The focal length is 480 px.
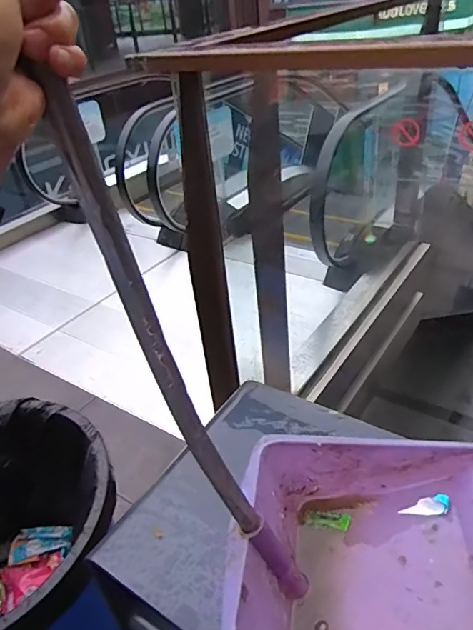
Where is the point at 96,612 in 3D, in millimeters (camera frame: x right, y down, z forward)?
(-334, 708, 1152)

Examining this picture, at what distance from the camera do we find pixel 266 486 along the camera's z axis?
0.488 meters

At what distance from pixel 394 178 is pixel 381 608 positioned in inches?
95.85

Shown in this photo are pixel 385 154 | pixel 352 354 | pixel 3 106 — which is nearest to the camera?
pixel 3 106

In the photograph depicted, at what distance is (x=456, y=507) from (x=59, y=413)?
862mm

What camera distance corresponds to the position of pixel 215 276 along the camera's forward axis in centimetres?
112.5

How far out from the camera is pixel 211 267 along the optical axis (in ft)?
3.617

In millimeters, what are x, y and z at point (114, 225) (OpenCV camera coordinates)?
(-74, -55, 295)

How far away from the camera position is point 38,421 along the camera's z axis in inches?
42.28

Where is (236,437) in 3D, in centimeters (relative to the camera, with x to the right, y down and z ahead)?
(-0.1, 19.2, 75.7)

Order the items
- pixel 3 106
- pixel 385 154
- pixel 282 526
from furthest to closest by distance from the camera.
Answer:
pixel 385 154
pixel 282 526
pixel 3 106

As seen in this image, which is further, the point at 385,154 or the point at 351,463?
the point at 385,154

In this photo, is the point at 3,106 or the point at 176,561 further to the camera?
the point at 176,561

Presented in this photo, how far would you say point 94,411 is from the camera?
6.565 ft

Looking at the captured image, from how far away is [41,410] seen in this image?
1.082 meters

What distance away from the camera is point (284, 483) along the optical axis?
1.771ft

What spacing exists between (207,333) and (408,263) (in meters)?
1.700

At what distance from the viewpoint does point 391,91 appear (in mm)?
2362

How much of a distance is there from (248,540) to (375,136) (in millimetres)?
2313

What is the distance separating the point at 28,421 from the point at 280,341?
86.4 cm

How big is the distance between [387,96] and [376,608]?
2.369 metres

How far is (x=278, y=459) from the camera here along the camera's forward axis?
1.726ft

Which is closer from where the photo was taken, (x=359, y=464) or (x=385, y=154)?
(x=359, y=464)
